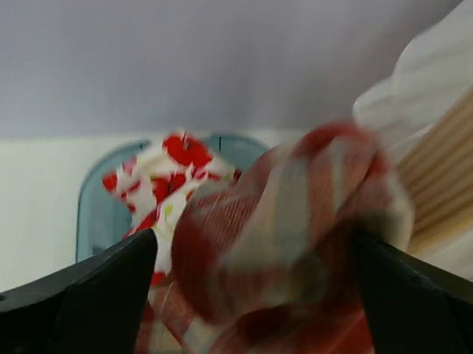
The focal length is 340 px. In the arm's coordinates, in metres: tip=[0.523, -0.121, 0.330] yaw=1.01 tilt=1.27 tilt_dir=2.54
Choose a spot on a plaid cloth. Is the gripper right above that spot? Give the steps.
Plaid cloth: pixel (257, 299)
Going straight down, the gripper lands at: (255, 239)
Error right in the image ≈ 0.001 m
Error up in the image ≈ -0.026 m
Image right, in the arm's axes = (cos(yaw), sin(yaw)) = (cos(1.01), sin(1.01)) = (0.532, 0.847)
Image up, in the arm's axes = (-sin(yaw), cos(yaw)) = (-0.847, 0.532)
Move = error right × image right + error up × image up = 0.001 × (0.532, 0.847) + (-0.026) × (-0.847, 0.532) = (0.023, -0.013) m
Target = tip + move = (0.523, -0.121) + (0.023, -0.013) = (0.546, -0.134) m
Distance to move = √(0.023² + (-0.013)²) = 0.026 m
Lined up (within 0.02 m)? 0.026 ≥ 0.02, so no
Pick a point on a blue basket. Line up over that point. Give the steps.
Blue basket: pixel (103, 217)
Going straight down, the gripper lands at: (255, 239)
Error right in the image ≈ -0.164 m
Error up in the image ≈ 0.099 m
Image right, in the arm's axes = (cos(yaw), sin(yaw)) = (cos(1.01), sin(1.01)) = (0.532, 0.847)
Image up, in the arm's axes = (-sin(yaw), cos(yaw)) = (-0.847, 0.532)
Move = error right × image right + error up × image up = -0.164 × (0.532, 0.847) + 0.099 × (-0.847, 0.532) = (-0.171, -0.086) m
Target = tip + move = (0.523, -0.121) + (-0.171, -0.086) = (0.352, -0.207) m
Distance to move = √((-0.171)² + (-0.086)²) = 0.191 m
Lined up before the move (within 0.02 m)? 0.191 ≥ 0.02, so no
